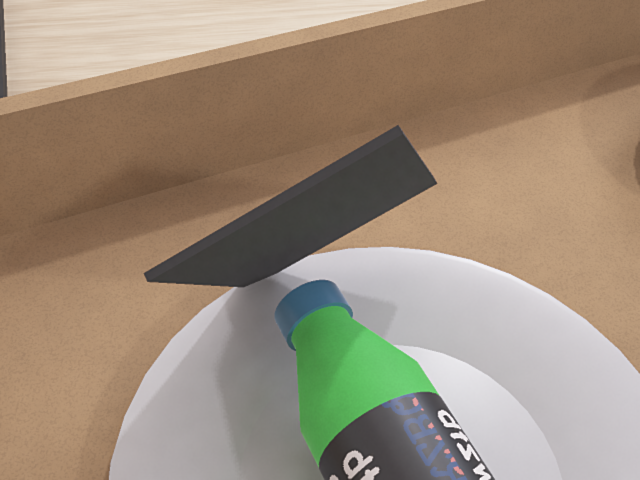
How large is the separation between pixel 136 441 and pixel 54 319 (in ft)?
0.285

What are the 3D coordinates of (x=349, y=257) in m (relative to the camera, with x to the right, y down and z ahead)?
(0.014, 0.008, 0.349)

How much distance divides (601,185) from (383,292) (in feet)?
0.517

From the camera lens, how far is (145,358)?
0.327m

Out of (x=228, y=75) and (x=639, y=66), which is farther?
(x=639, y=66)

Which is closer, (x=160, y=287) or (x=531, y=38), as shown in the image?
(x=160, y=287)

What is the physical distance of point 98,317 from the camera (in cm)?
34.1

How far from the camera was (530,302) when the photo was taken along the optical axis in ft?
1.102

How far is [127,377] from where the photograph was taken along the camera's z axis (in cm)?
32.0

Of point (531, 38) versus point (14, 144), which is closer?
point (14, 144)

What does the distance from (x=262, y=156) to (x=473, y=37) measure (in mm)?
140

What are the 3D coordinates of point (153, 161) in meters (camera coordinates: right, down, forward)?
(-0.087, -0.041, 0.381)

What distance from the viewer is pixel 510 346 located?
326mm

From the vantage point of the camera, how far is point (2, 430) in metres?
0.302

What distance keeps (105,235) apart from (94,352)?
0.071 meters

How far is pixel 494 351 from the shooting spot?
0.327m

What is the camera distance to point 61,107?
1.100ft
